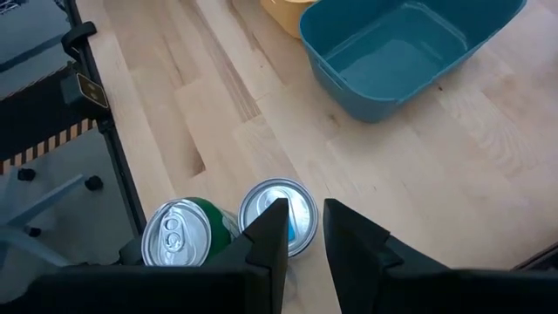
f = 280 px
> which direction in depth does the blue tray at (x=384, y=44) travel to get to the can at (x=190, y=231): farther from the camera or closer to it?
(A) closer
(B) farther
(A) closer
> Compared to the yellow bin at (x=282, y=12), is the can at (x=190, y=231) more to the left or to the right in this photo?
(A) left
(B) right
(A) left
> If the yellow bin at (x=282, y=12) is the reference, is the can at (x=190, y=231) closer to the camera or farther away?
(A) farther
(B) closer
(B) closer
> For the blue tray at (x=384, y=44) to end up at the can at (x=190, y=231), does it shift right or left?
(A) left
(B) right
(A) left
